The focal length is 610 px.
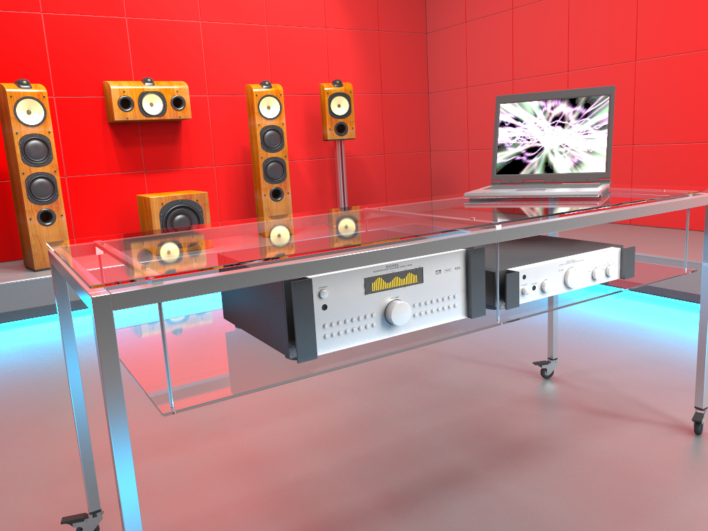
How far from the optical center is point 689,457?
1611 mm

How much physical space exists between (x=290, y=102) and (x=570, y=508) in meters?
3.88

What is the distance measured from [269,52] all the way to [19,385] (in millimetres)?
3064

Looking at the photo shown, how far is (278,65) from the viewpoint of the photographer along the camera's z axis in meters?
4.62

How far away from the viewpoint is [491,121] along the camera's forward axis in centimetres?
479

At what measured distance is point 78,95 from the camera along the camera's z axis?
3938mm

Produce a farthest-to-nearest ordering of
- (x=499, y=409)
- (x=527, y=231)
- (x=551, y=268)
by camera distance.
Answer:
(x=499, y=409) > (x=551, y=268) > (x=527, y=231)

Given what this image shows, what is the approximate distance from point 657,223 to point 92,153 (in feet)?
11.9

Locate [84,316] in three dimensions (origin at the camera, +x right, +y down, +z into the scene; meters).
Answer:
(-1.50, 0.28, 3.41)

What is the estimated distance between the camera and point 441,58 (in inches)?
204

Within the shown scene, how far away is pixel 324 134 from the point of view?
4460 millimetres

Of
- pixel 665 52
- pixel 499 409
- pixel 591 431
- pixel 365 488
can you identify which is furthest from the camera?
pixel 665 52

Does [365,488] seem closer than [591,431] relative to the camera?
Yes

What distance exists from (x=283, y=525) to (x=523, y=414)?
0.86 m

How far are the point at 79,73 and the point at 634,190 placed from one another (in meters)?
3.53

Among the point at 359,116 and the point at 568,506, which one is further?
the point at 359,116

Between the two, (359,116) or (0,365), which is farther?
(359,116)

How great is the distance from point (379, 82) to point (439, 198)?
143 inches

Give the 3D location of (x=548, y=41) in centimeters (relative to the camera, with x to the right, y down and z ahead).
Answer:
(134, -155, 423)

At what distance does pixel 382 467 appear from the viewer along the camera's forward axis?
1649 mm

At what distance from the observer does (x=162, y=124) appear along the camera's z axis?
424cm

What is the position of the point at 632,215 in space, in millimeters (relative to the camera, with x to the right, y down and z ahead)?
(648, -116, 1423)

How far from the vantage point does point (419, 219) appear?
4.29 feet
